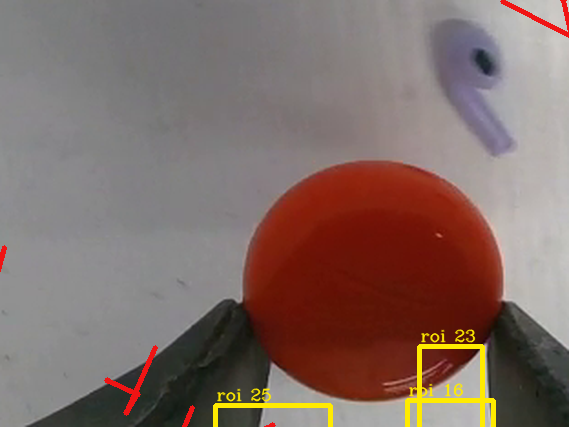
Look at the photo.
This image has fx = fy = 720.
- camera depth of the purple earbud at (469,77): 6 inches
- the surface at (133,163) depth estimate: 7 inches
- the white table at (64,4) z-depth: 7 inches
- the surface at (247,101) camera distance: 7 inches
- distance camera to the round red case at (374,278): 5 inches
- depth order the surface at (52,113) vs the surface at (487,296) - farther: The surface at (52,113)
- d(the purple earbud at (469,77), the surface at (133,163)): 3 inches
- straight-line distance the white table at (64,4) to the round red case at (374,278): 4 inches
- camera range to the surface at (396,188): 5 inches
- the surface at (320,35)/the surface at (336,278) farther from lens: The surface at (320,35)
